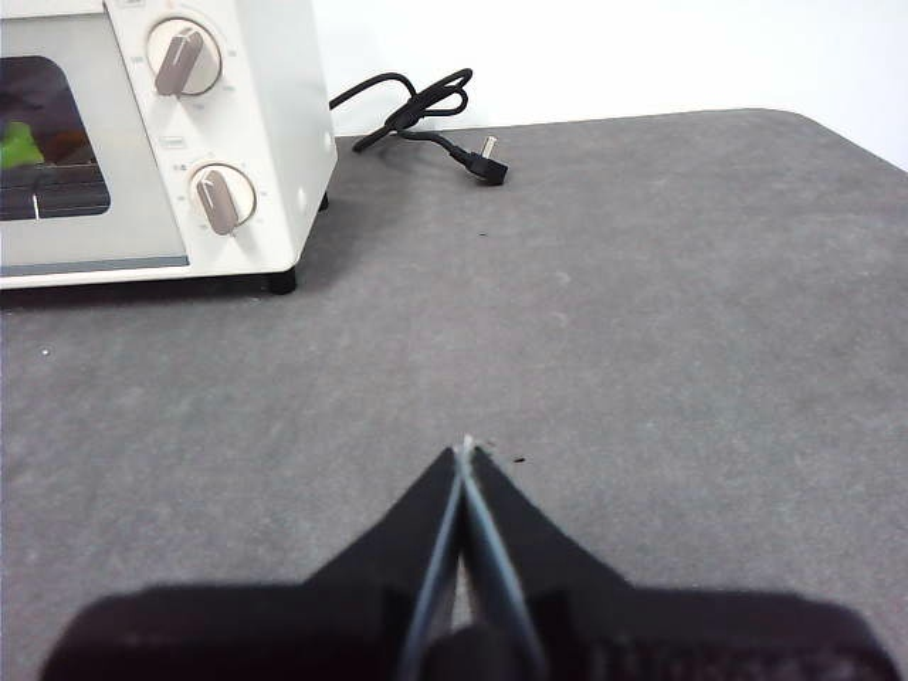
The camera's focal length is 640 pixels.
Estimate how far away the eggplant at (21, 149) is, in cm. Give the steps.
True size ~ 2.4 cm
Edges: (21, 122), (21, 165)
Size in the image = 165 - 122 = 43 px
Depth = focal length * true size / size in the image = 640 * 2.4 / 43 = 35.7 cm
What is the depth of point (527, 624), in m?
0.074
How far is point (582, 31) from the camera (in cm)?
66.9
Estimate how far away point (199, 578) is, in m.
0.246
